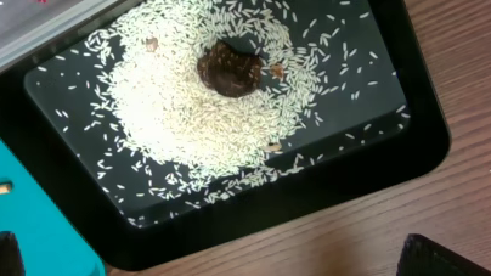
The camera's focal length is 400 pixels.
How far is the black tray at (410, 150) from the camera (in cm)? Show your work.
Actual size ≈ 28.1 cm
Opposite edges: (16, 154), (407, 19)
Size in pixels = √((407 - 16)² + (154 - 19)²) = 414 px
Depth = focal length · actual size / size in pixels = 400 · 28.1 / 414 = 27.1 cm
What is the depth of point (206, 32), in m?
0.267
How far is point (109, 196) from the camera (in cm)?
34.1
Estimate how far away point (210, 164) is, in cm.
31.4
